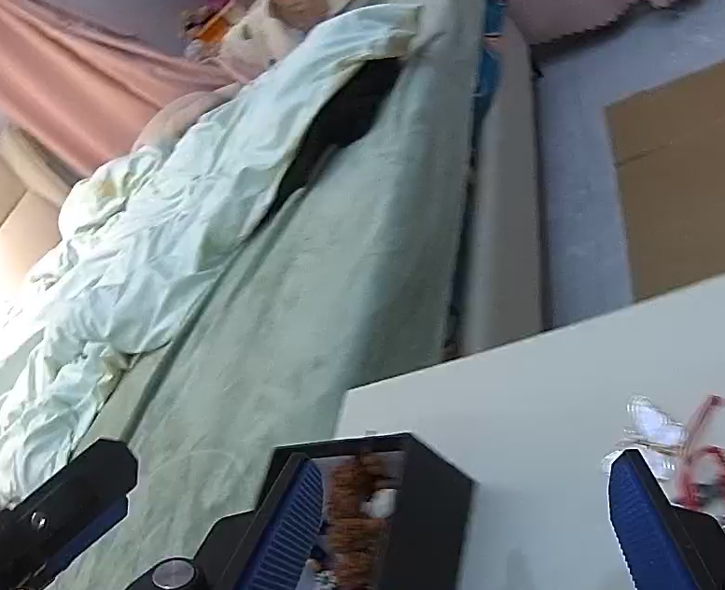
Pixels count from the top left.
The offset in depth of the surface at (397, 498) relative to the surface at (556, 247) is -81.3 cm.
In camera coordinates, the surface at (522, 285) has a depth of 80.2 cm.
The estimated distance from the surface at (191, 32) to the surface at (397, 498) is 236.2 cm.
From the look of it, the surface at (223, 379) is 59.2 cm from the camera.
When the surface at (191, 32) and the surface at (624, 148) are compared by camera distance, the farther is the surface at (191, 32).
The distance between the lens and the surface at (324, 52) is 81.6 cm.
